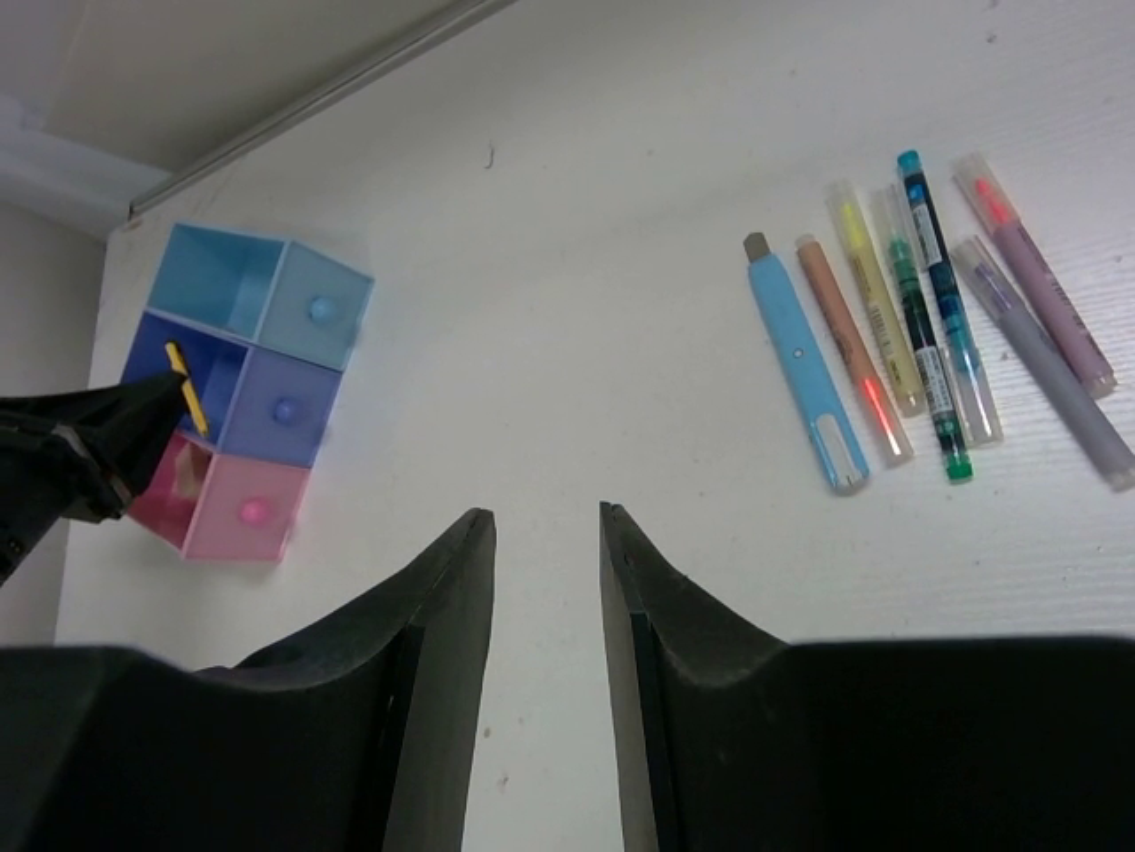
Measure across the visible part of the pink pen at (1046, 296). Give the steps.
Physical size ~ 12.0 cm
Edge pixels: (962, 158), (1105, 393)
Size in the image = sqrt((1105 - 962)**2 + (393 - 158)**2) = 275 px
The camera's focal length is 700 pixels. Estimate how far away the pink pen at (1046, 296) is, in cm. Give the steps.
Depth = focal length * physical size / size in the image = 700 * 12.0 / 275 = 30.5 cm
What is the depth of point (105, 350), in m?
0.731
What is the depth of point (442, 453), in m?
0.454
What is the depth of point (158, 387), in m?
0.460
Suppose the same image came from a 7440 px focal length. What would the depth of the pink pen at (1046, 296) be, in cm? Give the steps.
Depth = focal length * physical size / size in the image = 7440 * 12.0 / 275 = 324.7 cm
